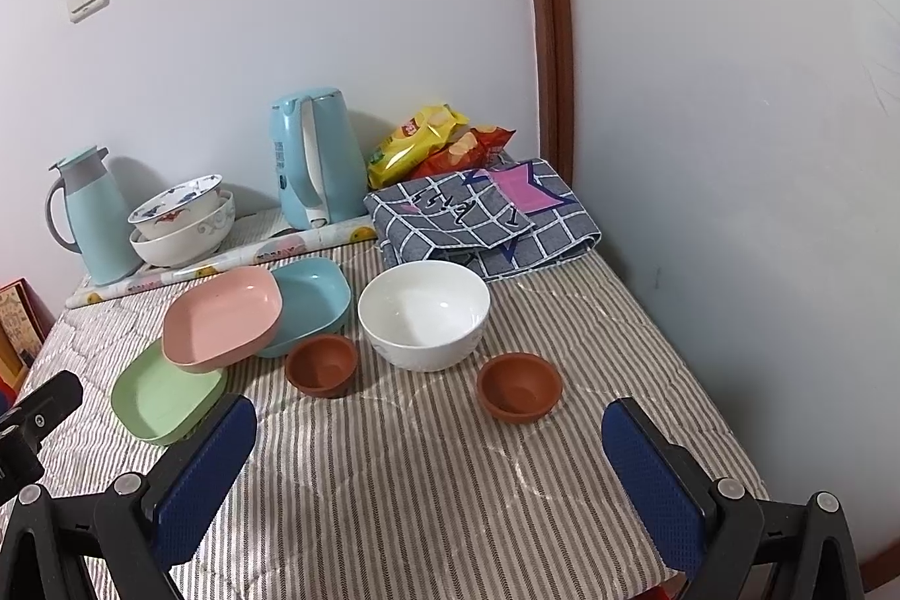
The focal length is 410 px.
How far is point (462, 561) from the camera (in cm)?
23.7
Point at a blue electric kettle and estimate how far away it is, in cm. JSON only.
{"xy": [320, 166], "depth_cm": 54.3}
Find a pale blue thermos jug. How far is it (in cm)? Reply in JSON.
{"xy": [96, 211], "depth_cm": 51.0}
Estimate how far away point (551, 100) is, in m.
0.677
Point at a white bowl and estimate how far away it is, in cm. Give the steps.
Location: (423, 312)
Edge pixels: (358, 316), (487, 316)
Size in the image = 487 - 358 = 129 px
Real size ≈ 11.9 cm
Depth = focal length * real size / size in the image = 410 * 11.9 / 129 = 37.8 cm
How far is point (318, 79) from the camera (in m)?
0.611
